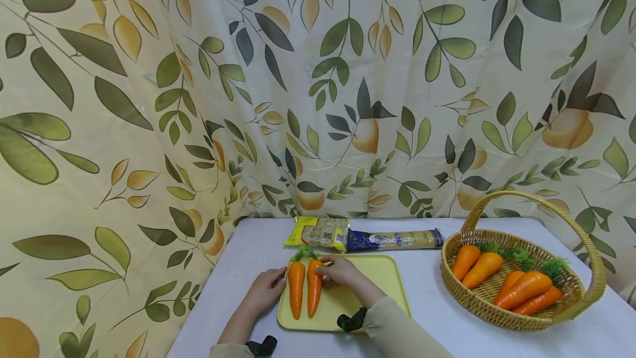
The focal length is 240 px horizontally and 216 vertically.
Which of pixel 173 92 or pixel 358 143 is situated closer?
pixel 173 92

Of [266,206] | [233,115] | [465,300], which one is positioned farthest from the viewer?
[266,206]

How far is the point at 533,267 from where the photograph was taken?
577mm

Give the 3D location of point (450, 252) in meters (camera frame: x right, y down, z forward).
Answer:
(0.388, 0.221, 0.649)

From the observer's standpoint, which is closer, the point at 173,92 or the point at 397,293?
the point at 173,92

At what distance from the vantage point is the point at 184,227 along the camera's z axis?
23.26 inches

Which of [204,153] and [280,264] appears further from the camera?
[280,264]

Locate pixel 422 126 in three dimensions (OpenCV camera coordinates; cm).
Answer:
(30.4, -15.5, 62.9)

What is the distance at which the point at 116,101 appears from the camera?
0.405 metres

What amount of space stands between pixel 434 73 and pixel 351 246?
1.795ft

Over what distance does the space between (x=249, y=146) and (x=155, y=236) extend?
35.7cm

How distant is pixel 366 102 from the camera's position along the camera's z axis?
62.3cm

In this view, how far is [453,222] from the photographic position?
2.546 feet

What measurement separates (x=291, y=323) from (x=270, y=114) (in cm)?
59.9

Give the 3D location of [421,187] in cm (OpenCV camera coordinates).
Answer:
(34.2, 2.6, 71.8)

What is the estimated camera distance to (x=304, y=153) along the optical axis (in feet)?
2.340

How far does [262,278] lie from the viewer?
609 mm

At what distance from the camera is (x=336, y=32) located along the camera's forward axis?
529 mm

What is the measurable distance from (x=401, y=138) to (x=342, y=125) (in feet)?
0.537

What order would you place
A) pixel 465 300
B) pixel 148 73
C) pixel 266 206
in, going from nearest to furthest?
pixel 148 73, pixel 465 300, pixel 266 206

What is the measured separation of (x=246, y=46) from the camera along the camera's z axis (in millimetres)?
589

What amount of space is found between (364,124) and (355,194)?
26.2 centimetres

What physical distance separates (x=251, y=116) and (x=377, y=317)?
23.18 inches
